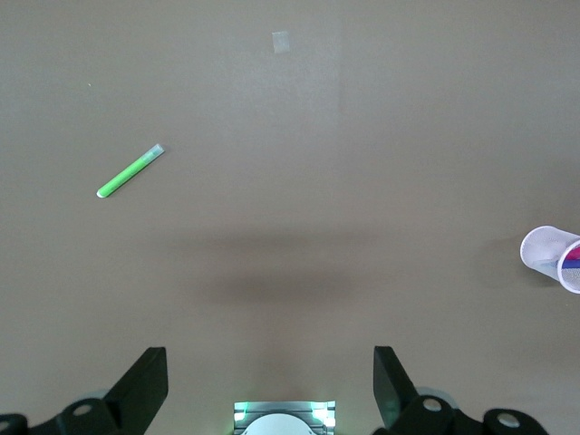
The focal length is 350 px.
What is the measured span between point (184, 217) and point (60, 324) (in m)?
0.306

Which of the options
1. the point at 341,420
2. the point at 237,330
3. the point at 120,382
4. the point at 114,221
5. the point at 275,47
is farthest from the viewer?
the point at 341,420

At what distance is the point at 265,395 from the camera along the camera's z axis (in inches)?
26.38

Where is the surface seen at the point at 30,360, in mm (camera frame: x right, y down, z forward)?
(-481, 254, 638)

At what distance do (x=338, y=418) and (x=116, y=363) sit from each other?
437 mm

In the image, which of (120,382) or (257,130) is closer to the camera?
(120,382)

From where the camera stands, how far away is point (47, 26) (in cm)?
51.8

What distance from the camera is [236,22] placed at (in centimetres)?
52.4

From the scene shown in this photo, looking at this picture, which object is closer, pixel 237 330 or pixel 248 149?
pixel 248 149

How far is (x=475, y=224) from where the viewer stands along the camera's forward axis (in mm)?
605

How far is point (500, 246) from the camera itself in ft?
2.019

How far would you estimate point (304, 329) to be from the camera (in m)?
0.640

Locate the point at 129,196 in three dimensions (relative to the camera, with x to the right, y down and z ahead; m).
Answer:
(-0.270, -0.042, 0.577)

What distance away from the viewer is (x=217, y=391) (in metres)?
0.665

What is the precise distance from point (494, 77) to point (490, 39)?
2.23 inches

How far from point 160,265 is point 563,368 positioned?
783mm

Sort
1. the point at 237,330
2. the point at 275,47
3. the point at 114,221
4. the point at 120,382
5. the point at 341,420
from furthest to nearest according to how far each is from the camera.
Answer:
the point at 341,420 > the point at 237,330 > the point at 114,221 > the point at 275,47 > the point at 120,382

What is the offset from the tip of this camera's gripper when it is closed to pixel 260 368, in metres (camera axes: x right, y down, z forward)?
(-0.050, 0.213, 0.492)

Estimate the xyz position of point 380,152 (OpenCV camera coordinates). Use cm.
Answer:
(14.3, -11.2, 57.3)

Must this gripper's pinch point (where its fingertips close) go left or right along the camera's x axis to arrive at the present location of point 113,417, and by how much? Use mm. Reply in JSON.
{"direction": "left", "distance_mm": 45}

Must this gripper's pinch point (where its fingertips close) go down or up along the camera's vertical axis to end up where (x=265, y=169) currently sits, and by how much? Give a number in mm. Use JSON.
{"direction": "up", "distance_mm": 148}

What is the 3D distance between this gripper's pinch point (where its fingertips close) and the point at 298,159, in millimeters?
440

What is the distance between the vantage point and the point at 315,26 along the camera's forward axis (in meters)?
0.528

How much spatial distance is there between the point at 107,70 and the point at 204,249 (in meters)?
0.317

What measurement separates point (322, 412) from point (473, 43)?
27.66 inches

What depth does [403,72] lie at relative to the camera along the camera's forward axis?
0.546 m

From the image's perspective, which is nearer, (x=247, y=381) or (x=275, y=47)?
(x=275, y=47)
